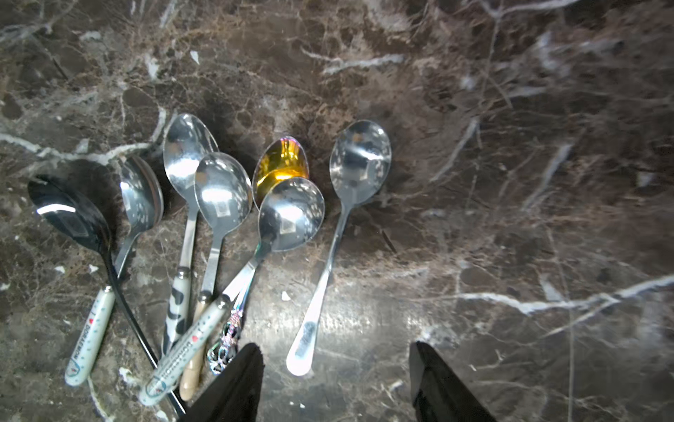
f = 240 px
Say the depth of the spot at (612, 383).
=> 15.1 cm
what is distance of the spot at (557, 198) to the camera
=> 14.1 cm
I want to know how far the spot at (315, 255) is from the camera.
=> 16.0 cm
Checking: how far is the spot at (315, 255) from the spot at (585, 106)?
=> 17.8 cm
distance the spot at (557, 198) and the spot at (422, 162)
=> 8.2 cm
